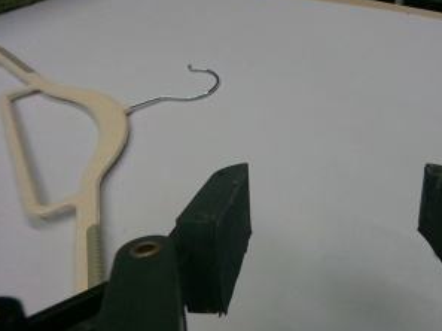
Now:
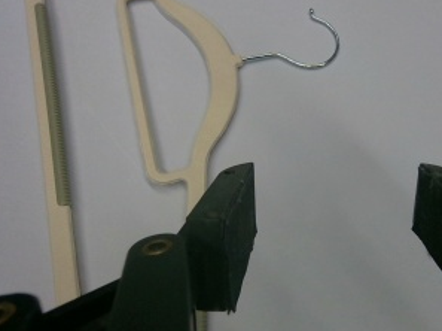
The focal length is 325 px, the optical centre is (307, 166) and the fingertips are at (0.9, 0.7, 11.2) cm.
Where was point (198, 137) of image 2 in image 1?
[89, 167]
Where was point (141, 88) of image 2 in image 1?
[23, 151]
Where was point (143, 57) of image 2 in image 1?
[27, 130]
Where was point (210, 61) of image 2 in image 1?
[98, 116]
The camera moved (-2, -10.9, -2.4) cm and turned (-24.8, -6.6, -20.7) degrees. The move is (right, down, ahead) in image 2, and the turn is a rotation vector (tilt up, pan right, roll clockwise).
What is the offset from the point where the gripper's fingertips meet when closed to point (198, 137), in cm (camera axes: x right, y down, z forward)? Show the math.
Match in image 1: (89, 167)
Lens distortion: small
Corrected for the turn = (89, 167) rotated by (24.8, 6.6, 20.7) degrees = (153, -56)
Disparity in y = -56 - 137 = -193 px
Pixels from centre = -56 - 166 = -222 px
Depth = (focal length * move down - pixels from centre * move ahead) / disparity = (325 * (-10.9) - (-222) * (-2.4)) / (-193) = (-3542.5 - 532.8) / (-193) = -4075.3 / (-193) = 21.1 cm
Right of the camera = (x - centre x) * depth / focal length = (198 - 307) * 21.1 / 325 = -7.1 cm
Down from the camera = (y - centre y) * depth / focal length = (137 - 166) * 21.1 / 325 = -1.9 cm
Offset = (right, down, depth) - fingertips = (-7.1, -1.9, 21.1) - (0.9, 0.7, 11.2) = (-8.0, -2.6, 9.9) cm
Would the fingertips close on that exact spot? no
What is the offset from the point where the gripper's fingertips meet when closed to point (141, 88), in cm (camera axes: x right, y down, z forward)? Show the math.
Match in image 1: (23, 151)
Lens distortion: small
Corrected for the turn = (23, 151) rotated by (24.8, 6.6, 20.7) degrees = (88, -101)
Disparity in y = -101 - 88 = -189 px
Pixels from centre = -101 - 166 = -267 px
Depth = (focal length * move down - pixels from centre * move ahead) / disparity = (325 * (-10.9) - (-267) * (-2.4)) / (-189) = (-3542.5 - 640.8) / (-189) = -4183.3 / (-189) = 22.1 cm
Right of the camera = (x - centre x) * depth / focal length = (141 - 307) * 22.1 / 325 = -11.3 cm
Down from the camera = (y - centre y) * depth / focal length = (88 - 166) * 22.1 / 325 = -5.3 cm
Offset = (right, down, depth) - fingertips = (-11.3, -5.3, 22.1) - (0.9, 0.7, 11.2) = (-12.2, -6.0, 10.9) cm
Would the fingertips close on that exact spot? no
